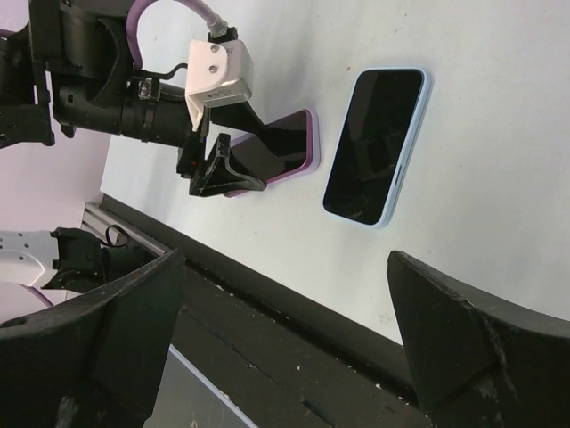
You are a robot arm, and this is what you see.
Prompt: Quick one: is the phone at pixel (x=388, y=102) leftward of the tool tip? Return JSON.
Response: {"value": false}

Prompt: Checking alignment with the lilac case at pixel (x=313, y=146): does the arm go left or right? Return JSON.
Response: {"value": "right"}

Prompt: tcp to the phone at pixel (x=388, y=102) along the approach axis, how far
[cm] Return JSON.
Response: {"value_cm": 20}

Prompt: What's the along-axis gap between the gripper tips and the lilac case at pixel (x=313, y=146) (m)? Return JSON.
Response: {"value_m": 0.22}

